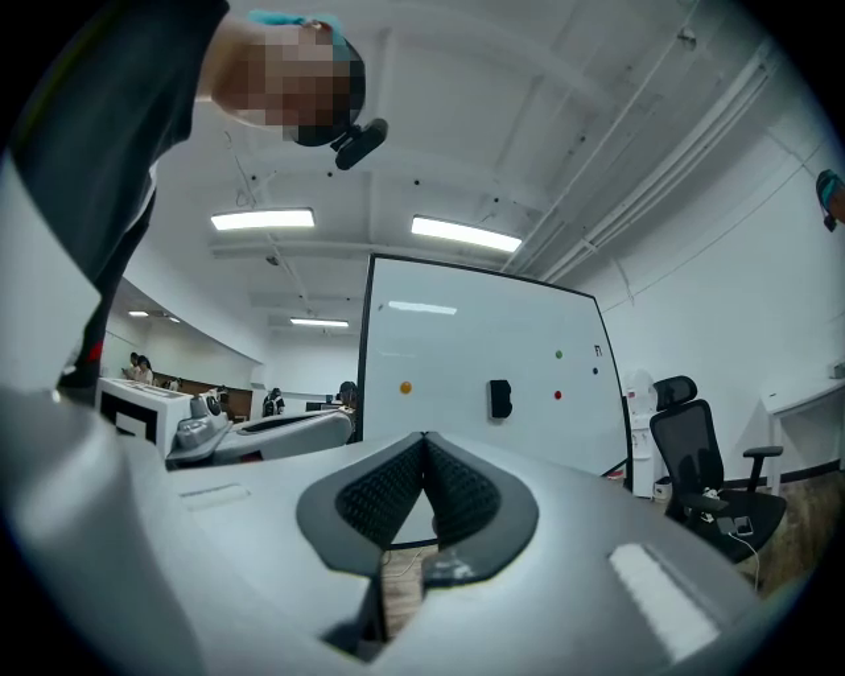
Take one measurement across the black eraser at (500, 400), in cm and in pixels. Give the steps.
Actual size ≈ 11.5 cm
Edges: (499, 380), (501, 419)
Size in the image = √((501 − 499)² + (419 − 380)²) = 39 px
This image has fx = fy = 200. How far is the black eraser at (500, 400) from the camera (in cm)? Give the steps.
Depth = focal length × actual size / size in the image = 200 × 11.5 / 39 = 59.0 cm
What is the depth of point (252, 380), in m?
4.499
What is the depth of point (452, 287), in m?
0.711
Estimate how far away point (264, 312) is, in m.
4.763
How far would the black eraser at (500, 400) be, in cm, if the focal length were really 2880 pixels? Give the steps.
Depth = focal length × actual size / size in the image = 2880 × 11.5 / 39 = 849.2 cm
